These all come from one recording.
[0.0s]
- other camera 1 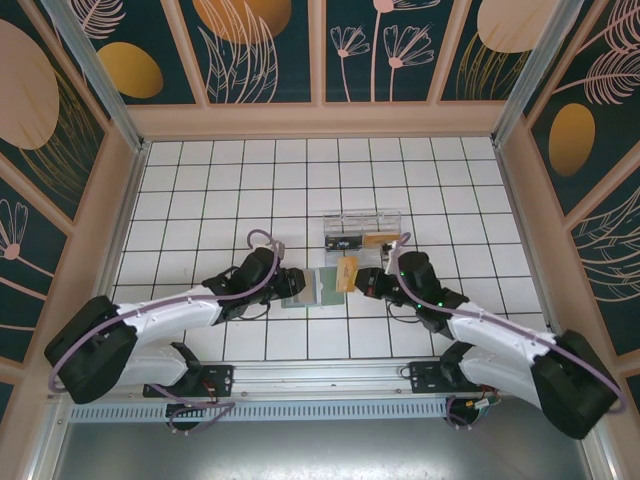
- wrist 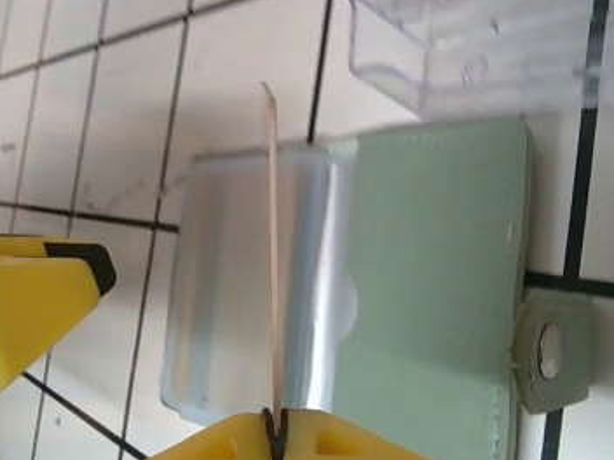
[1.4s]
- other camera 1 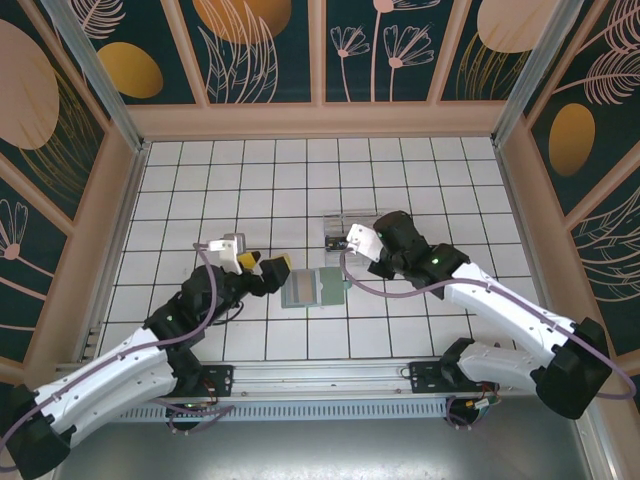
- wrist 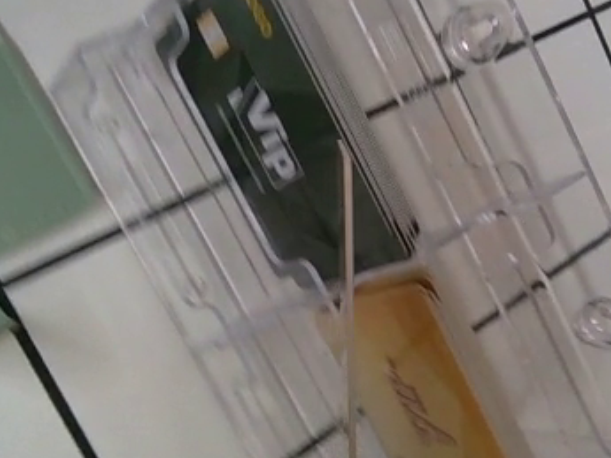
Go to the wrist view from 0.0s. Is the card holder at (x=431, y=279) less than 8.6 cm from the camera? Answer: no
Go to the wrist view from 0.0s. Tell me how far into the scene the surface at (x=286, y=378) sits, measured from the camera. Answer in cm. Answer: The picture puts the surface at (x=286, y=378) at a depth of 22.3 cm.
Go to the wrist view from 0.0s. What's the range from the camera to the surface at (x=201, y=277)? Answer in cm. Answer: Looking through the camera, the surface at (x=201, y=277) is about 26.2 cm away.
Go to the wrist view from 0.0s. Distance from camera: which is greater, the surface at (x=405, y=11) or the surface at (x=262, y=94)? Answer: Seen from the camera, of the surface at (x=405, y=11) and the surface at (x=262, y=94) the further one is the surface at (x=262, y=94).
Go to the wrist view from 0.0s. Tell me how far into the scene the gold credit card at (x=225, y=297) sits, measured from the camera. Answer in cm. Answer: From where the picture was taken, the gold credit card at (x=225, y=297) is about 25.0 cm away.
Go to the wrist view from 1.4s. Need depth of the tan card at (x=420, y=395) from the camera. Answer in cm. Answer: The range from the camera to the tan card at (x=420, y=395) is 20.2 cm.
